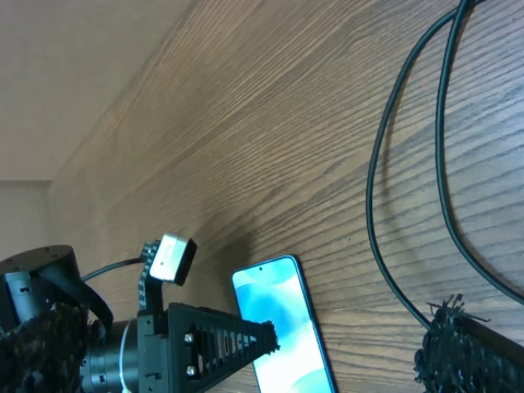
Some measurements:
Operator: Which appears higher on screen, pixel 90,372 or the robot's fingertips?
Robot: The robot's fingertips.
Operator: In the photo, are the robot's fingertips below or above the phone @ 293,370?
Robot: Above.
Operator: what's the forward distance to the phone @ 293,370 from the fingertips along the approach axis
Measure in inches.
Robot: 6.3 in.
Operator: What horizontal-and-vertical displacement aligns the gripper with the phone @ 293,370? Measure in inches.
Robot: Right by 1.2 in and down by 8.4 in.
